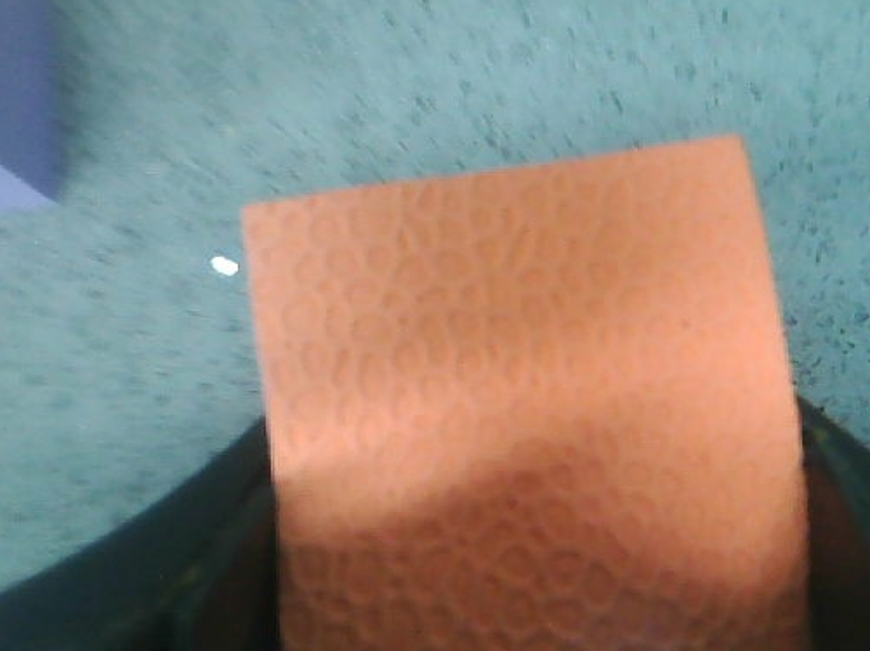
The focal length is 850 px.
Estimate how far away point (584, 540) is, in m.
0.089
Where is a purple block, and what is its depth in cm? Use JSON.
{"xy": [19, 155], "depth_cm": 20.1}
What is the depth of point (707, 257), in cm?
9.7
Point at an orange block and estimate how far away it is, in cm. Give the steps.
Pixel: (532, 415)
Edges: (273, 458), (794, 409)
Size in pixels = sqrt((794 - 273)**2 + (458 - 409)**2) = 523 px
Physical size ~ 5.6 cm
Depth = focal length * physical size / size in pixels = 850 * 5.6 / 523 = 9.1 cm
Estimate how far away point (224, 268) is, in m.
0.214
